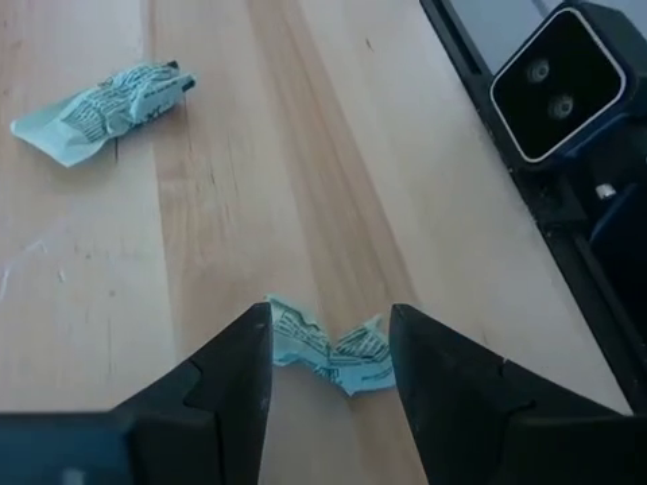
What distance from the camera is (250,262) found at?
0.133m

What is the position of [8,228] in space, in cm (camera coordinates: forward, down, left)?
(11.5, -0.4, 8.8)

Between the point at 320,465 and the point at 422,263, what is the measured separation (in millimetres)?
74

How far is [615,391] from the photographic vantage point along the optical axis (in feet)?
0.497

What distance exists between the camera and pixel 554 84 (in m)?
0.163

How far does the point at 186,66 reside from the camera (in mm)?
164

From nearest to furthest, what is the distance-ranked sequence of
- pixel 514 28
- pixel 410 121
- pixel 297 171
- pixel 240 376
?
1. pixel 240 376
2. pixel 297 171
3. pixel 410 121
4. pixel 514 28

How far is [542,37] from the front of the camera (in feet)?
0.546

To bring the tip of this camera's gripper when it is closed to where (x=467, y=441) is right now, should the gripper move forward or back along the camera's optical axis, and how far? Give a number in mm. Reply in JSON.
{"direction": "back", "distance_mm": 39}

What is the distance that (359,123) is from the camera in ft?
0.579

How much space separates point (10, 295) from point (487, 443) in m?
0.114

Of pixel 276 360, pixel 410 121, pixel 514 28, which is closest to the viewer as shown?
pixel 276 360

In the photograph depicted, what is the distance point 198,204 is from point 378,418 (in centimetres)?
8.3

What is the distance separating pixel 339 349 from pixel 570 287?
0.102m

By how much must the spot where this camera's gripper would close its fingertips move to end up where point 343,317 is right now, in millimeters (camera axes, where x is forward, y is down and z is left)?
(23, 3, -3)

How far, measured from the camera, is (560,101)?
0.531ft

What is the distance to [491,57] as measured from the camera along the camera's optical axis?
0.226 meters

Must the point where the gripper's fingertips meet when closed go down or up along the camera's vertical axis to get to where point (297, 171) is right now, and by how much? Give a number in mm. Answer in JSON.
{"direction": "up", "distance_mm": 45}

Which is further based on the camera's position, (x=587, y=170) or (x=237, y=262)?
(x=587, y=170)

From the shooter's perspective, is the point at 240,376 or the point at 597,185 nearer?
the point at 240,376

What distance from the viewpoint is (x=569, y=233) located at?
0.590 ft

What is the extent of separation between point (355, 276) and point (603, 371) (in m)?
0.092

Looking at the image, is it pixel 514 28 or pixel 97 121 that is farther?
pixel 514 28

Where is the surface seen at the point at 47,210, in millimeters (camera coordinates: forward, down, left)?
(120, -9, 80)

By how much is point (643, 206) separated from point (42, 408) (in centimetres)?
21.7

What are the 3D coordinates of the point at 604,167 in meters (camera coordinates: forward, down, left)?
(0.162, -0.027, -0.100)

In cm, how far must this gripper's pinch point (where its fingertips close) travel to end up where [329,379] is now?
2.2
